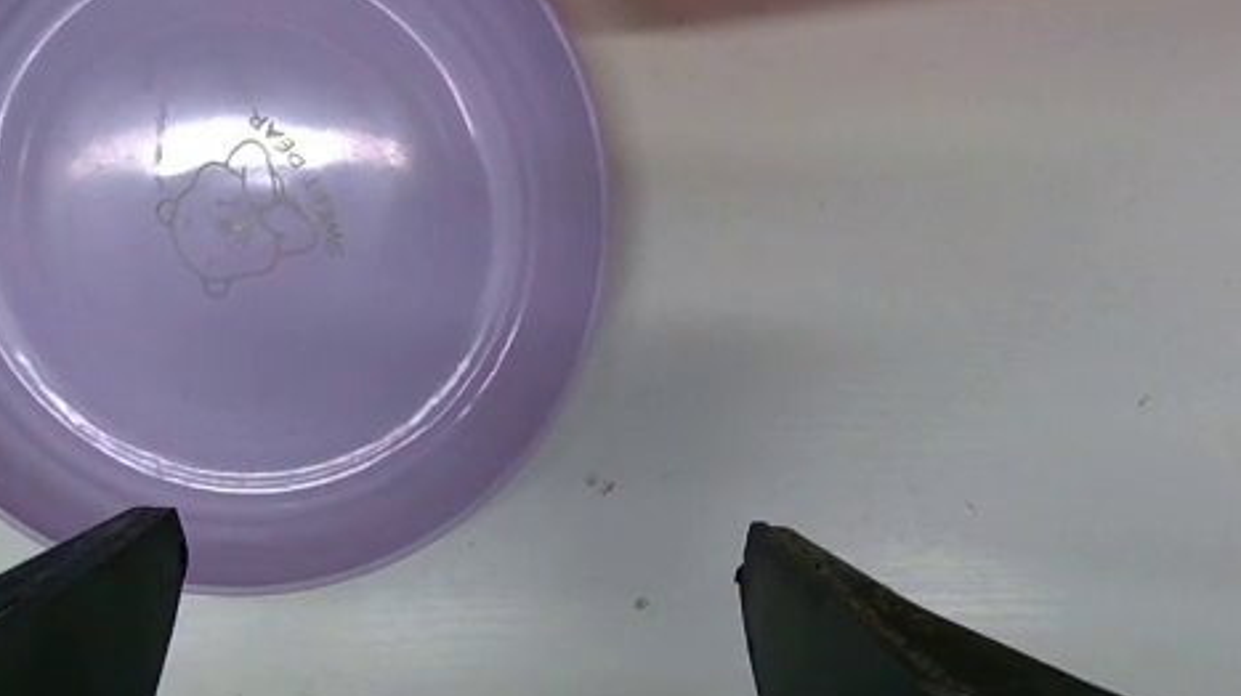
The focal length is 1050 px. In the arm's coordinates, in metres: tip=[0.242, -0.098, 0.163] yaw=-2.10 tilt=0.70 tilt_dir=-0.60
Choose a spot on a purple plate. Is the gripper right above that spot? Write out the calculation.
Purple plate: pixel (216, 203)
Going straight down, the gripper lands at: (448, 388)
Gap right in the image ≈ -0.063 m
Gap up in the image ≈ 0.051 m
Image right, in the arm's axes = (cos(yaw), sin(yaw)) = (cos(-2.10), sin(-2.10)) = (-0.505, -0.863)
Image up, in the arm's axes = (-sin(yaw), cos(yaw)) = (0.863, -0.505)
Move = gap right · image right + gap up · image up = -0.063 · (-0.505, -0.863) + 0.051 · (0.863, -0.505) = (0.076, 0.029) m
Target = tip + move = (0.242, -0.098) + (0.076, 0.029) = (0.318, -0.069) m
Distance to move = √(0.076² + 0.029²) = 0.081 m
Lined up (within 0.02 m)? 0.081 ≥ 0.02, so no
